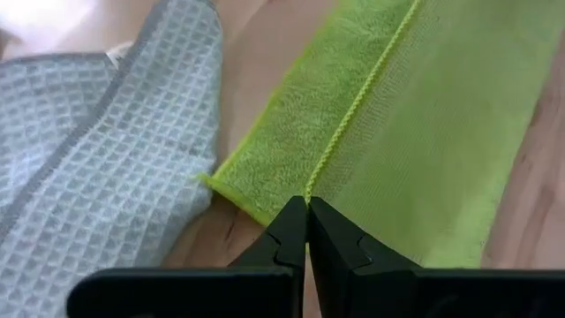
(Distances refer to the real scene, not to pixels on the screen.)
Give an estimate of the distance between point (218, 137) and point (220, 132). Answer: 0.2in.
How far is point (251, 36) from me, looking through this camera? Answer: 7.6in.
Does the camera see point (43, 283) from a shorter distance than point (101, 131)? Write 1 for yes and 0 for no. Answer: 1
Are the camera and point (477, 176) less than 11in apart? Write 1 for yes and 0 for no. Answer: 1
